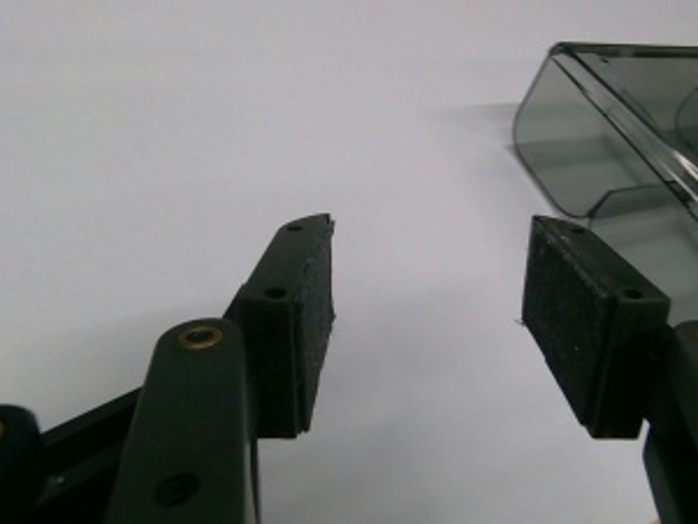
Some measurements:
Between point <112, 56> and point <659, 367>, the more distant from the lens is point <112, 56>.
The distance between the lens and point <474, 131> is 23cm.
Point <457, 304> lies at roughly 17cm from the camera.
From the camera's viewpoint, the closer of point <553, 302> and point <93, 464> is point <93, 464>.
Taking depth into account, point <446, 260> and point <659, 367> are 11cm apart.
Point <446, 260> has a depth from the camera of 18cm.
